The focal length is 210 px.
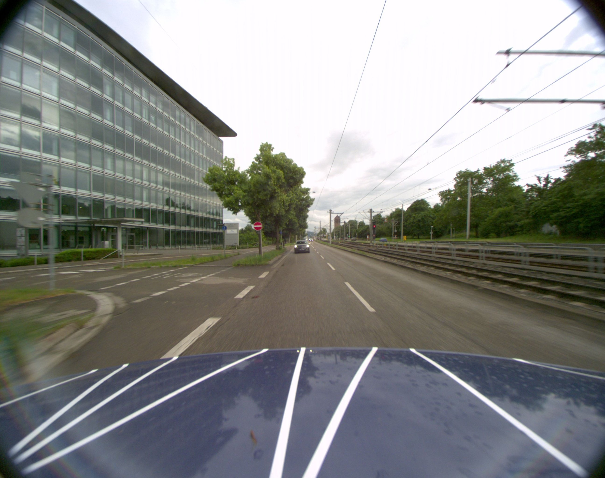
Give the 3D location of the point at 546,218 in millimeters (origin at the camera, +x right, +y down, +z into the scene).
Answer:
(30665, -2844, 26850)

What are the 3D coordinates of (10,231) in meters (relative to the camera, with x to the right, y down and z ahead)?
(-30.90, -1.03, 22.37)

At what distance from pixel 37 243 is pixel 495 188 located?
76461 mm

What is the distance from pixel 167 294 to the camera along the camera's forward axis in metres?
6.98

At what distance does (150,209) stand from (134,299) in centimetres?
3741

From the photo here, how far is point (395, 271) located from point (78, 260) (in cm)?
2654

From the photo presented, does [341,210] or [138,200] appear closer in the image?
[138,200]

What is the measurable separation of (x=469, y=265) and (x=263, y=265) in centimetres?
1080

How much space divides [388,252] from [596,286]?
47.0 feet

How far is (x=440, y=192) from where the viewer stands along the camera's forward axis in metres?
52.8

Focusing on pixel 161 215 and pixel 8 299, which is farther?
pixel 161 215

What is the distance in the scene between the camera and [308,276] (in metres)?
9.02

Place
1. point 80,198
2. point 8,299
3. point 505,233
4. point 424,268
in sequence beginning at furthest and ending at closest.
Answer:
1. point 505,233
2. point 80,198
3. point 424,268
4. point 8,299

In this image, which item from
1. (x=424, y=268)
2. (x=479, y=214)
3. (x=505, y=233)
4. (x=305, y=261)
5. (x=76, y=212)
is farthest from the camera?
(x=479, y=214)

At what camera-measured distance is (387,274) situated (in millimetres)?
8343

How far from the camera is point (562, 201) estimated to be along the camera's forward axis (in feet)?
71.6

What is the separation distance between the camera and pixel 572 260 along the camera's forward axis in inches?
427

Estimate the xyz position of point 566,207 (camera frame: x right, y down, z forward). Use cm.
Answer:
(2602, -336, 2107)

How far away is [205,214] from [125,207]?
19033 millimetres

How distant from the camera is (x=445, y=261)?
12.1 meters

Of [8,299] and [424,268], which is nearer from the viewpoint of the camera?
[8,299]

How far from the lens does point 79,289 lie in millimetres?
8726

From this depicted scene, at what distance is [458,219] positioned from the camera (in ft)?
164
